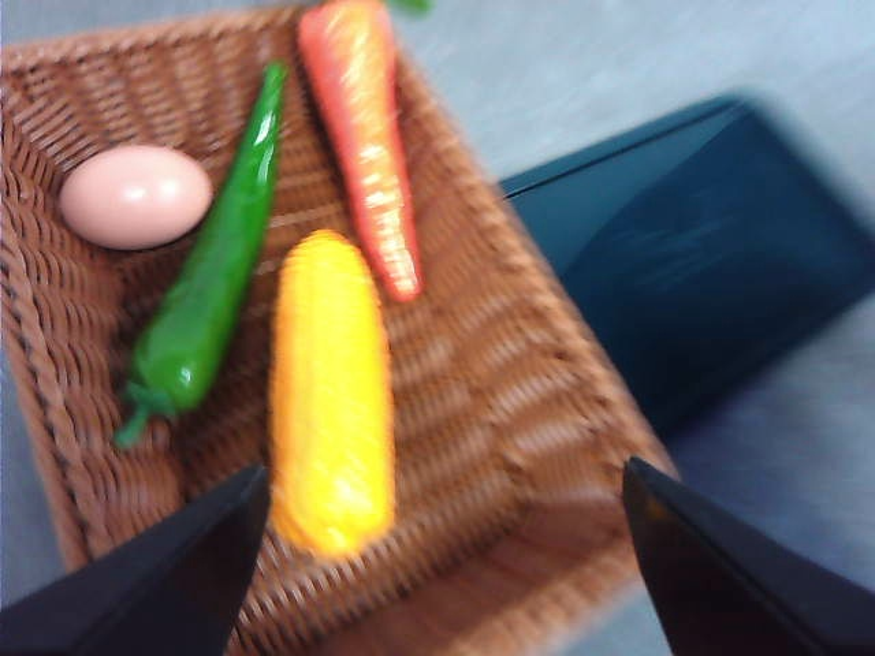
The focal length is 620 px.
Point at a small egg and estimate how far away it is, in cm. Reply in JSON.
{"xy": [133, 194], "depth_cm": 26.3}
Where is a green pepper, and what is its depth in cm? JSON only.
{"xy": [212, 295], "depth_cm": 25.7}
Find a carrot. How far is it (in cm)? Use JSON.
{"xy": [362, 137], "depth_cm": 28.9}
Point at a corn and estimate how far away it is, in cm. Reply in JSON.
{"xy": [328, 395], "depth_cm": 23.1}
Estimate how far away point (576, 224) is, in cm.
36.1
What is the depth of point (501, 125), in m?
0.385
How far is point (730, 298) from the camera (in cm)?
36.0
